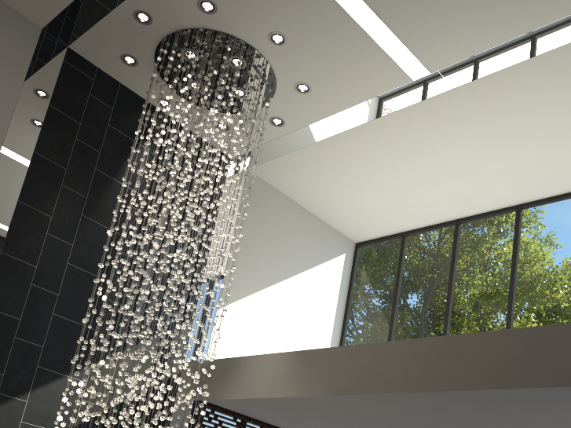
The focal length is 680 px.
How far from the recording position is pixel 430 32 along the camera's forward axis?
6.51m

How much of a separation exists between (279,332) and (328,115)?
289 centimetres

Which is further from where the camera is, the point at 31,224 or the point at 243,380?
the point at 243,380

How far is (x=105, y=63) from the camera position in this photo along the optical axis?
7.76 m

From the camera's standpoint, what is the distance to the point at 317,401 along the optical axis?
6644 mm

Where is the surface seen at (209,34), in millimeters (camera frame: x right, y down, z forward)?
(-742, -1702, 7065)

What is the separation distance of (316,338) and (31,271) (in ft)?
13.7

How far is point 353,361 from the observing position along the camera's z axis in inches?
248

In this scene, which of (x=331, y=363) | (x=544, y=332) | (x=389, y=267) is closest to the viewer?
(x=544, y=332)

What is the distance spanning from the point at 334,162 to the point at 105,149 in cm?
275

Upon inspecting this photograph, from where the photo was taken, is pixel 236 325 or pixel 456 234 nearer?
pixel 236 325

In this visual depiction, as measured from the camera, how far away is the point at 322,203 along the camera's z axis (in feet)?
31.4

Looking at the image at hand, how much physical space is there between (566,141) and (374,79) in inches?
86.4

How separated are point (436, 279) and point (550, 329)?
158 inches

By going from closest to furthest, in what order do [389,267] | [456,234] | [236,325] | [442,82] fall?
1. [442,82]
2. [236,325]
3. [456,234]
4. [389,267]

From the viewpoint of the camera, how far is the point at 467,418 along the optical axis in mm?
6182

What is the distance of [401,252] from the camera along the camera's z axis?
9.73m

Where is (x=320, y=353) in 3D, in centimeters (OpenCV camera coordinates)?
(36, 138, 666)

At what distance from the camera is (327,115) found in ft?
25.8

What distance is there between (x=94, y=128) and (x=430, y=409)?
15.1ft

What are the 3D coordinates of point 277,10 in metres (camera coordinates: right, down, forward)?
(-0.07, -1.80, 6.63)

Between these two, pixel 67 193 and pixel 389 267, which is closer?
pixel 67 193

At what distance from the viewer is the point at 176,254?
6.69 m
